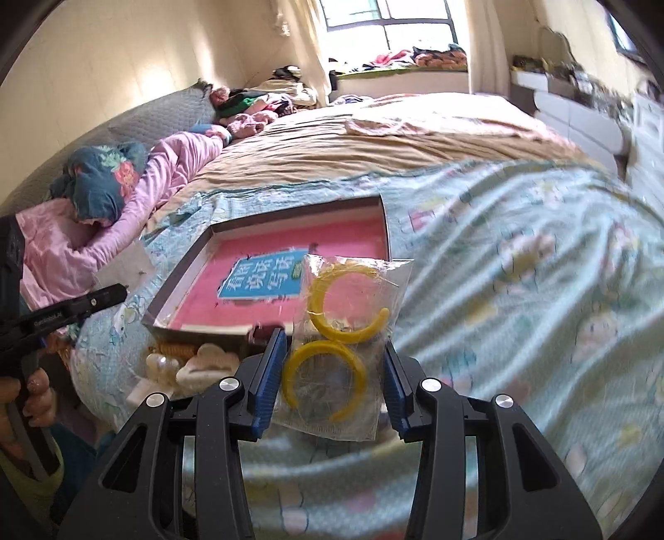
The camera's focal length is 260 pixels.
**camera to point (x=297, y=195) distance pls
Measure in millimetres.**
Around 500 mm

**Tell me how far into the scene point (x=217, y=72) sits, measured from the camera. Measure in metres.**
Around 1.853 m

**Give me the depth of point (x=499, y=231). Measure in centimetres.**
Around 27.2 cm

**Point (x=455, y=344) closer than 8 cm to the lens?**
Nope

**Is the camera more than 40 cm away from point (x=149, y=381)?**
Nope

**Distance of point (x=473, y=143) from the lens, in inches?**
Around 20.4 in

